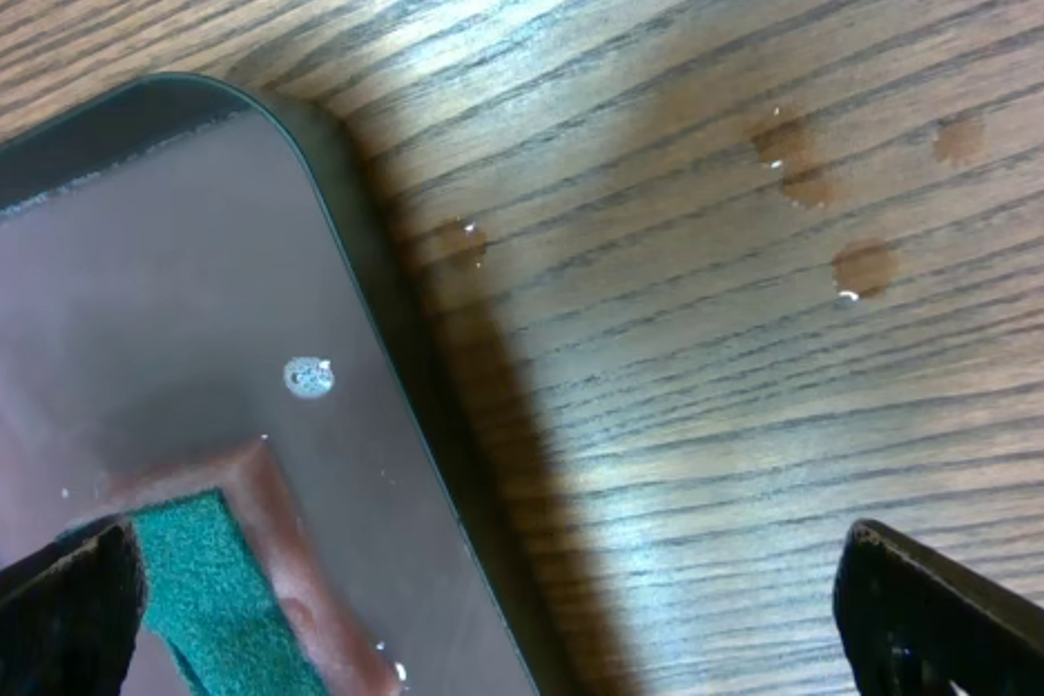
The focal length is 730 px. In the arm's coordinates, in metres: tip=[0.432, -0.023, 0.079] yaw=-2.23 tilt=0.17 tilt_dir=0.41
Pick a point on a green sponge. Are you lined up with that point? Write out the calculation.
Green sponge: at (213, 607)
Where the gripper would land: (539, 319)
Offset right in the image ≈ -0.086 m
Offset up in the image ≈ -0.086 m
Image right, in the arm's axes = (cos(yaw), sin(yaw)) = (cos(-2.23), sin(-2.23)) = (-0.612, -0.790)
Image up, in the arm's axes = (-sin(yaw), cos(yaw)) = (0.790, -0.612)
Move = offset right × image right + offset up × image up = -0.086 × (-0.612, -0.790) + (-0.086) × (0.790, -0.612) = (-0.015, 0.121) m
New position = tip + move = (0.432, -0.023) + (-0.015, 0.121) = (0.417, 0.098) m
Distance to move = √((-0.015)² + 0.121²) = 0.122 m
Lined up (within 0.02 m)? 0.122 ≥ 0.02, so no
